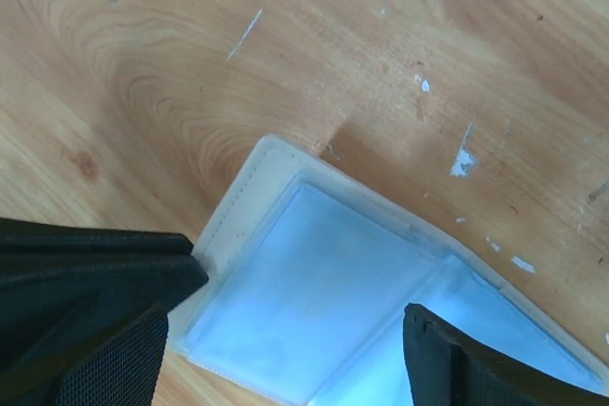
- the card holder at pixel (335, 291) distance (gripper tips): 2.6 cm
